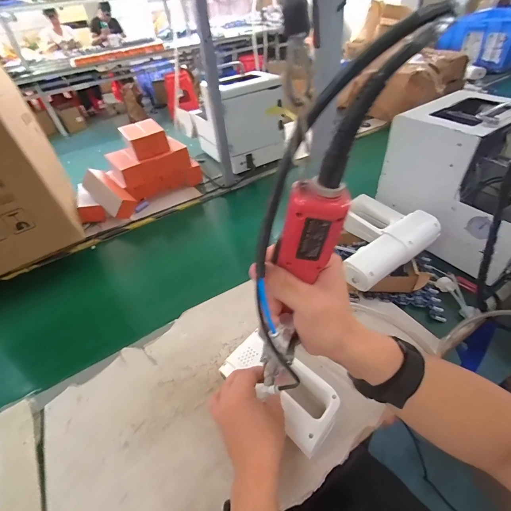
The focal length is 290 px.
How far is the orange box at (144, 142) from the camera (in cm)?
95.7
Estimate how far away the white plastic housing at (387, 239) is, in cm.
58.9
